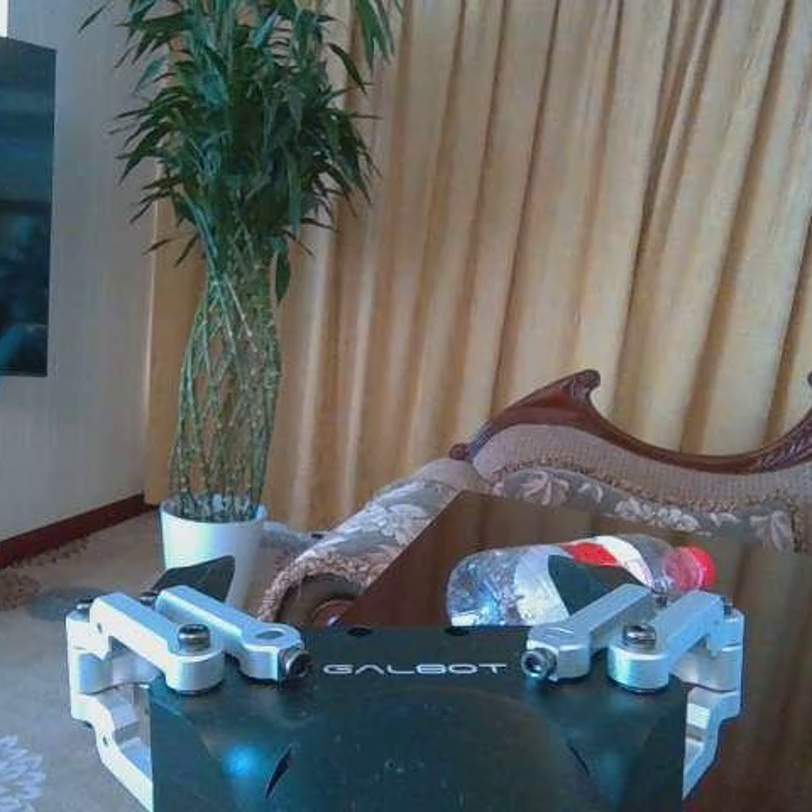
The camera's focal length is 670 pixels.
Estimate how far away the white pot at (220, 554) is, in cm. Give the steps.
True size ≈ 27.3 cm
Opposite edges: (164, 551), (255, 556)
Apparent size = √((255 - 164)² + (556 - 551)²) = 91 px
Depth = focal length × true size / apparent size = 670 × 27.3 / 91 = 201.0 cm
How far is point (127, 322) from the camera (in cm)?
269.9
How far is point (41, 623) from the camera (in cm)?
193.5
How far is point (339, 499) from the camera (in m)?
2.625
